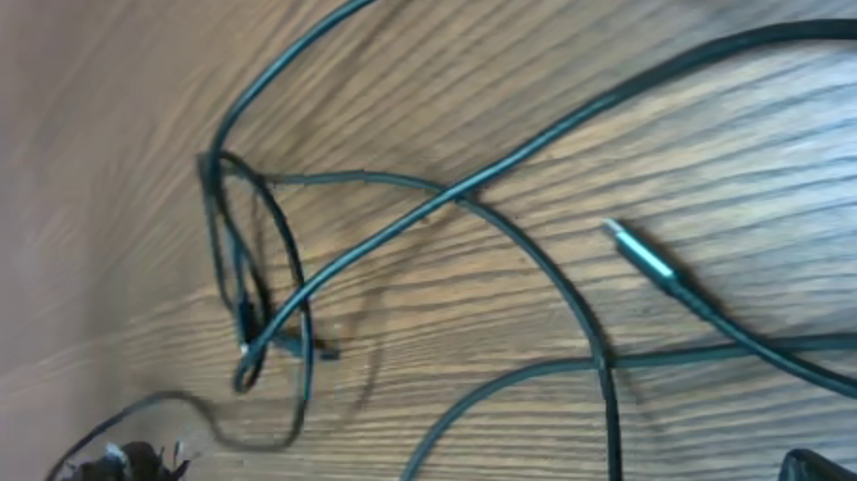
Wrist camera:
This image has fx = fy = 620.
> What lateral offset separates the silver-tipped plug near (646,257) from the gripper's fingertips? [millimetres]
51 millimeters right.
> How far away does the silver-tipped plug near (646,257) sit from the point where this was shot? [millimetres]
189 millimeters.
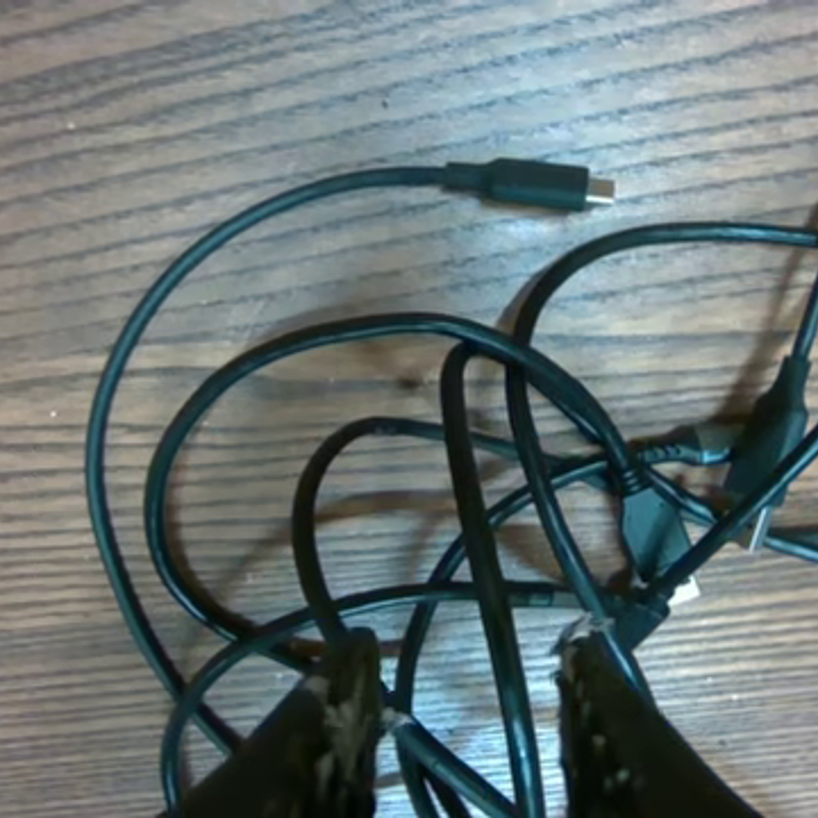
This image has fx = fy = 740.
> What lateral offset separates the free plug near (535,185) from the gripper's fingertips? [millimetres]
14 millimeters right.
> How far away does the free plug near (535,185) sit from the point where this was shot? [millimetres]
181 millimeters.
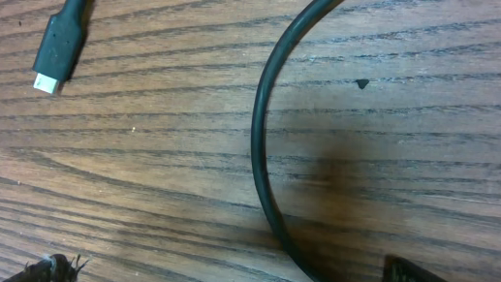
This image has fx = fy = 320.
> What lateral offset separates the curve near (261,149) from the gripper's fingertips? [millimetres]
9 millimeters right.
> How far away does the curve near (261,149) sit from the point where this was shot? [millimetres]
108 millimeters.
